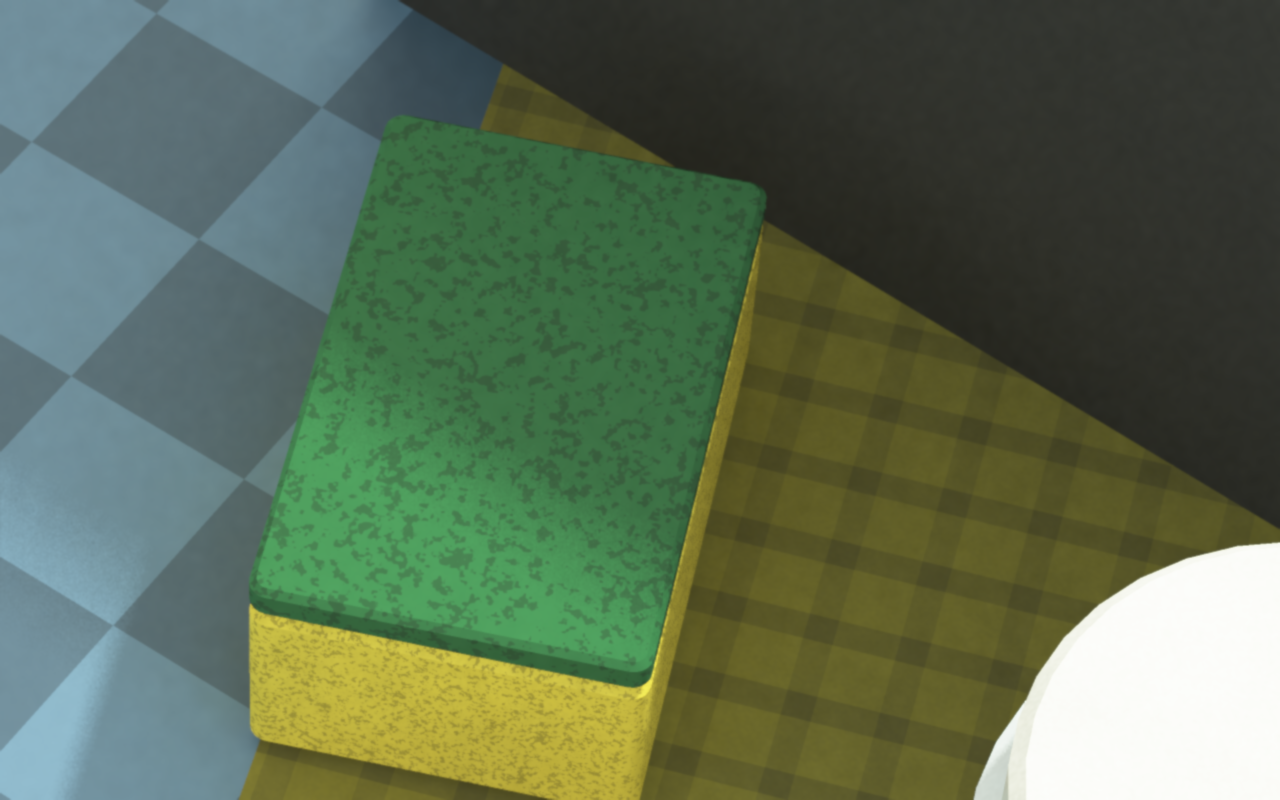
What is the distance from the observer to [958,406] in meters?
0.84

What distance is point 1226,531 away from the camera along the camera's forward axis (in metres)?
0.83

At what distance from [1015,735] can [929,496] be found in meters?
0.15

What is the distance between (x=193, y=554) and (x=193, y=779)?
3.9cm

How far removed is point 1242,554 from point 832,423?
14.5 cm

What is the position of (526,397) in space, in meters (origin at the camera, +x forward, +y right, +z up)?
(0.787, -0.016, 0.000)

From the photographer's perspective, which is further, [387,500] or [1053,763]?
[387,500]

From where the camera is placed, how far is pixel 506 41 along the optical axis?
86.9 cm

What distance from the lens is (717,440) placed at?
80.9 centimetres

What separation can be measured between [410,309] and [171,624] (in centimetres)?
6.0

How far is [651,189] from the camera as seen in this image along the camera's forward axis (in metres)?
0.81

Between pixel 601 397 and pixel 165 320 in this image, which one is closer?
pixel 601 397

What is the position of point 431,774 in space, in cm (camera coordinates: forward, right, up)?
(79.4, -3.0, -5.4)

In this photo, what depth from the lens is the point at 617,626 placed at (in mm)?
765

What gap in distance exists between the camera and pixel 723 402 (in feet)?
2.64

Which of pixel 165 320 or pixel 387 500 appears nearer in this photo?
pixel 387 500

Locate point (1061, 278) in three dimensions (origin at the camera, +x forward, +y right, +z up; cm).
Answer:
(82.1, 6.3, 1.8)

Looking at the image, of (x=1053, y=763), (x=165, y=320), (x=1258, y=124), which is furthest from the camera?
(x=165, y=320)

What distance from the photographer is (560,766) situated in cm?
78.5

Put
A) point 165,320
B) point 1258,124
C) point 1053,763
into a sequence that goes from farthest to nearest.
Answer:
point 165,320 > point 1258,124 > point 1053,763

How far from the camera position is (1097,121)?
790 millimetres

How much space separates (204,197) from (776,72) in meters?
0.09

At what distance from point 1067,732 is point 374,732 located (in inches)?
5.46
